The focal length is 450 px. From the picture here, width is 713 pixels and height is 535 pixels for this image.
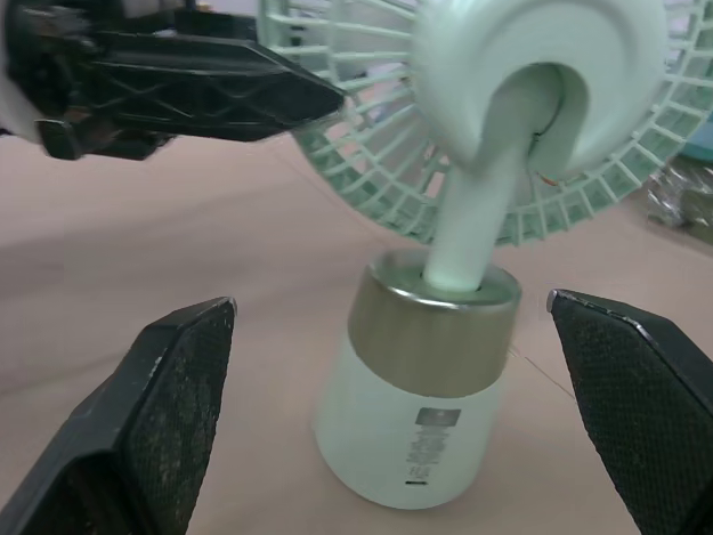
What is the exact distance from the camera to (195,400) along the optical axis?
7.4 cm

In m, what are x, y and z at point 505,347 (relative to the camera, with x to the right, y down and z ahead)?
(0.054, 0.029, 0.162)

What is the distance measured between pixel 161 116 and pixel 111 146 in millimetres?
41

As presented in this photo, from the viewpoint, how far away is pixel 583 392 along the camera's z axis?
85mm

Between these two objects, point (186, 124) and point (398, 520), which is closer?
point (186, 124)

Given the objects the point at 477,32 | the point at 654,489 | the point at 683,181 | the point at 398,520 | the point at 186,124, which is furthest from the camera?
the point at 683,181

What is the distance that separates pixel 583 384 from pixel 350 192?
0.304 feet

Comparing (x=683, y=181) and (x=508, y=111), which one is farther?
(x=683, y=181)

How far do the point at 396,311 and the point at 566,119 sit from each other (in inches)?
3.05

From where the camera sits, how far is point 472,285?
15.4 cm

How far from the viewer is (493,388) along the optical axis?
16.6cm

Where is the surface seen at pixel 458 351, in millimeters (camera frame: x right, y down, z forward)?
(34, 29, 152)

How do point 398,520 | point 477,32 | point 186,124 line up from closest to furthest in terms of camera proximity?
1. point 477,32
2. point 186,124
3. point 398,520

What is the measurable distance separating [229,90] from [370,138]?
43 mm

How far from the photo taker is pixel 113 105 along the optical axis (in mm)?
126

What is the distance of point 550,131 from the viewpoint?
0.11m

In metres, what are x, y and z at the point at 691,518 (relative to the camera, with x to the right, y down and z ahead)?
(0.045, 0.033, 0.060)

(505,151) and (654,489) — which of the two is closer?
(654,489)

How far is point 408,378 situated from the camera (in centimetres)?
15.8

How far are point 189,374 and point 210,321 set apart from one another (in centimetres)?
1.3

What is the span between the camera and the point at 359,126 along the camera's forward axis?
138 millimetres

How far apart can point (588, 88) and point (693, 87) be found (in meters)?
0.06

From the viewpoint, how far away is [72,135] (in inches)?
5.09
